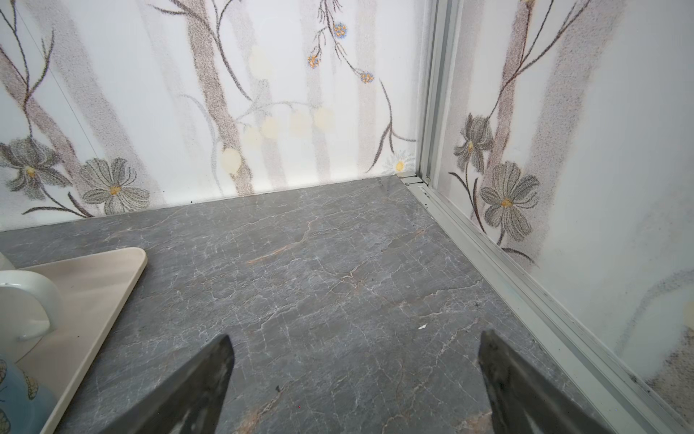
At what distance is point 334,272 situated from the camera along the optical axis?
11.53 inches

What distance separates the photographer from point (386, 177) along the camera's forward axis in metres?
0.49

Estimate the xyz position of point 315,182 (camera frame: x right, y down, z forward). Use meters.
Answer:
(-0.085, -0.052, 0.523)

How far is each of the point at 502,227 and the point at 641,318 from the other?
167 millimetres

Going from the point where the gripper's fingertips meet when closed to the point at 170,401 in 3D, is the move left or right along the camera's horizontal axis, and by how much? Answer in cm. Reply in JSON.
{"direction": "left", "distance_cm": 4.9}

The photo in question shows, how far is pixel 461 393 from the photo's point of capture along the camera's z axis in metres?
0.19

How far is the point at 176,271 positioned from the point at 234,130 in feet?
0.82

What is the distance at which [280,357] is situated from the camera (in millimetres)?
215

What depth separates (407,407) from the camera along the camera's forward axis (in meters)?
0.18

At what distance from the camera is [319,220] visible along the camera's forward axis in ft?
1.25

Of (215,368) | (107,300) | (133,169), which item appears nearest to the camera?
(215,368)

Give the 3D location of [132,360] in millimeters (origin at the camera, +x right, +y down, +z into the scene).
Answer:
(-198, 126, 217)

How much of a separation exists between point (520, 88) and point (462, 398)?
0.33 m

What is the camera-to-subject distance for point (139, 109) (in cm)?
40.1

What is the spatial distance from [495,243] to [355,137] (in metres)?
0.31

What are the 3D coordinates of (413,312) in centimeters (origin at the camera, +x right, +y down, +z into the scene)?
(5.8, 9.8, 24.6)

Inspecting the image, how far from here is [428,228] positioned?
1.161 ft

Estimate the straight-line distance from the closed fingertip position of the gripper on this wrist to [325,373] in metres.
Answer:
0.14

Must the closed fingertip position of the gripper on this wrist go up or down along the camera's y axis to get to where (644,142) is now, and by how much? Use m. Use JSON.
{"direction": "up", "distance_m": 0.102}

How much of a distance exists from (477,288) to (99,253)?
1.514 ft

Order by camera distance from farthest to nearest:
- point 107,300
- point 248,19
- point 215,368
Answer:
point 248,19 → point 107,300 → point 215,368

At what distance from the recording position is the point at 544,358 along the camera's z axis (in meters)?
0.21

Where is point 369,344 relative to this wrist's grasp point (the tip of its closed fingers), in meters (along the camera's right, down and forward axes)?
(0.014, 0.065, 0.127)

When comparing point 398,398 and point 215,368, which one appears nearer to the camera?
point 215,368

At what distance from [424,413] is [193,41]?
0.53 metres

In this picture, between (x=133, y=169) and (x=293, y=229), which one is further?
(x=133, y=169)

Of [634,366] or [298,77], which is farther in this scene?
[298,77]
